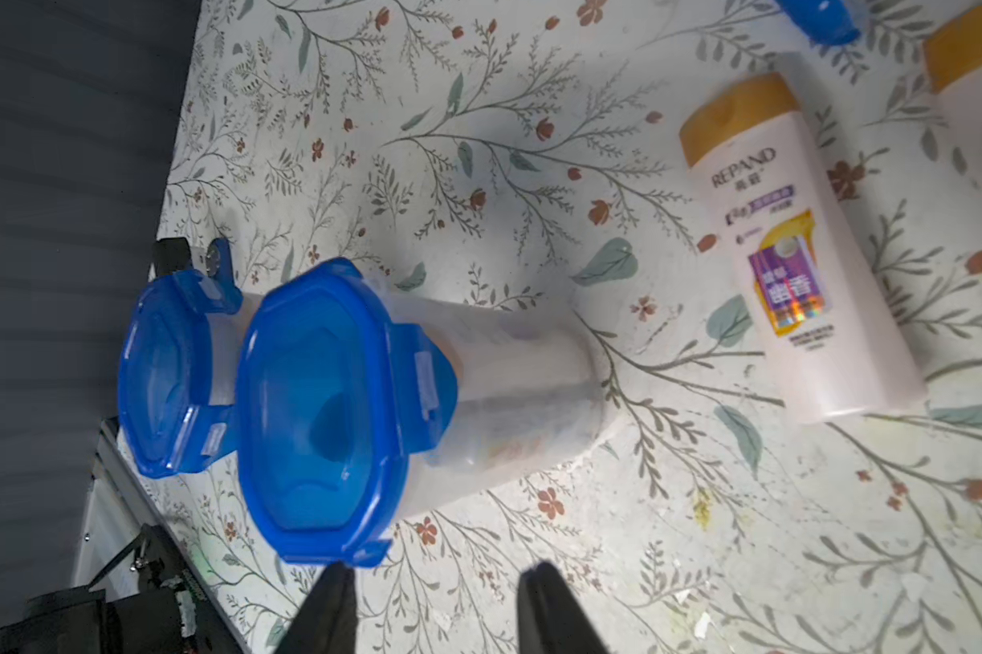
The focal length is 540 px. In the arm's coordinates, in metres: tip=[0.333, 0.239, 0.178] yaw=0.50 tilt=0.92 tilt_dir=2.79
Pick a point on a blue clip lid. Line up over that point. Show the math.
Blue clip lid: at (348, 383)
Spot straight below the gripper: (721, 477)
Offset right in the image ~ -0.060 m
Offset up in the image ~ 0.035 m
Image right, in the arm's axes = (cos(yaw), sin(yaw)) = (cos(0.50), sin(0.50)) = (0.878, 0.479)
Image up, in the arm's axes = (-sin(yaw), cos(yaw)) = (-0.479, 0.878)
Move = offset right * image right + offset up * image up = -0.060 * (0.878, 0.479) + 0.035 * (-0.479, 0.878) = (-0.069, 0.002) m
New position = tip + move = (0.333, 0.239) + (-0.069, 0.002) = (0.264, 0.241) m
Length of the move = sqrt((-0.069)**2 + 0.002**2) = 0.069 m
Lined up to begin with (within 0.02 m)? 0.069 >= 0.02, so no
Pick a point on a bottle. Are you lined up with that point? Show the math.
Bottle: at (840, 359)
Spot straight below the gripper: (721, 477)
Offset right in the image ~ 0.048 m
Offset up in the image ~ 0.043 m
Image right, in the arm's axes = (cos(yaw), sin(yaw)) = (cos(0.50), sin(0.50)) = (0.878, 0.479)
Image up, in the arm's axes = (-sin(yaw), cos(yaw)) = (-0.479, 0.878)
Move = offset right * image right + offset up * image up = 0.048 * (0.878, 0.479) + 0.043 * (-0.479, 0.878) = (0.022, 0.061) m
New position = tip + move = (0.333, 0.239) + (0.022, 0.061) = (0.355, 0.300) m
Length of the move = sqrt(0.022**2 + 0.061**2) = 0.065 m
Lined up (within 0.02 m)? 0.065 >= 0.02, so no
